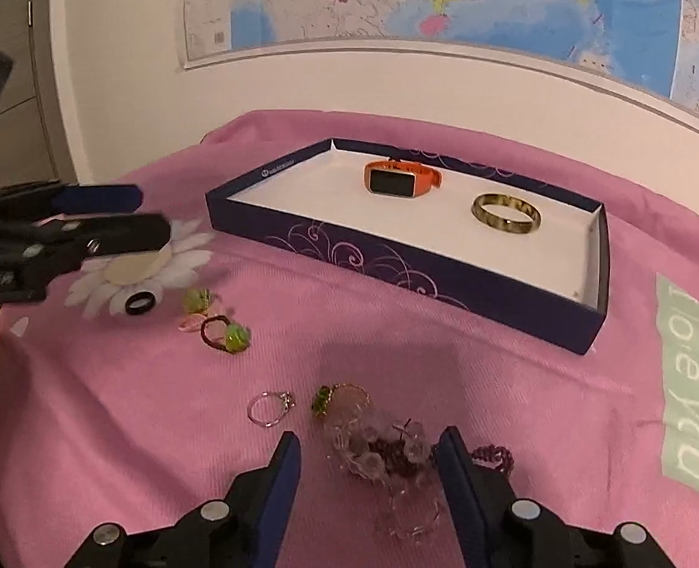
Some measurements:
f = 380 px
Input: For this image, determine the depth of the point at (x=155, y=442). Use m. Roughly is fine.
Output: 0.14m
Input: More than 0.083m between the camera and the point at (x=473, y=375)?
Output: yes
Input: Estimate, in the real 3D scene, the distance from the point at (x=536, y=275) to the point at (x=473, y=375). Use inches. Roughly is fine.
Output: 4in
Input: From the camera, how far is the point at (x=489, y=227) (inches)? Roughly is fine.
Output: 12in
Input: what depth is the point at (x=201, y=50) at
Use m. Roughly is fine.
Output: 0.57m
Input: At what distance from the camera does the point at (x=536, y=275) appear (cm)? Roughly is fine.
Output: 24cm
